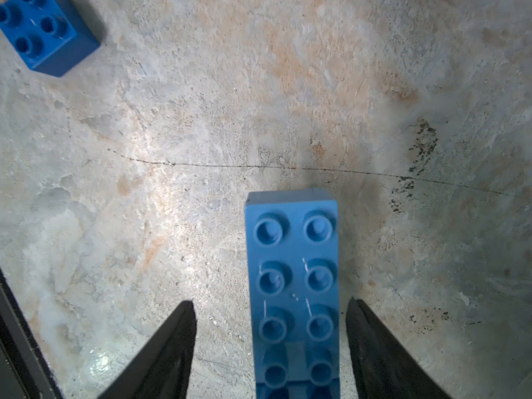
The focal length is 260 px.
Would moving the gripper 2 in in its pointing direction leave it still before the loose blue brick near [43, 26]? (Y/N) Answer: Y.
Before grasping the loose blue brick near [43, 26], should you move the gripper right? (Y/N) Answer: N.
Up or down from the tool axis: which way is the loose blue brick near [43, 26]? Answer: Up.
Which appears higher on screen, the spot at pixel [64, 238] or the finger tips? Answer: The spot at pixel [64, 238].
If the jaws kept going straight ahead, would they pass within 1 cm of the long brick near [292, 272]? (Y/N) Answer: N.
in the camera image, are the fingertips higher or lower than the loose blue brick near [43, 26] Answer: Lower.
